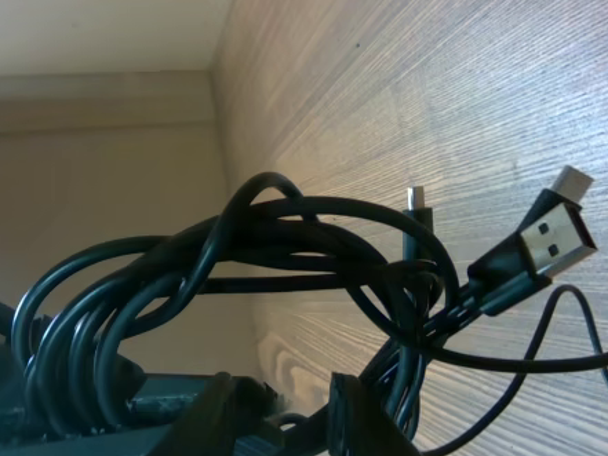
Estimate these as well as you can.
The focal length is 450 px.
<question>Camera-to-spot at column 447, row 70 range?</question>
<answer>0.312 m</answer>
<question>What's farther from the viewpoint: the spot at column 332, row 47 or the spot at column 294, row 28?</question>
<answer>The spot at column 294, row 28</answer>
<question>Tell me how far into the scene the spot at column 371, row 430 sits, measured from the camera.</question>
<answer>0.068 m</answer>
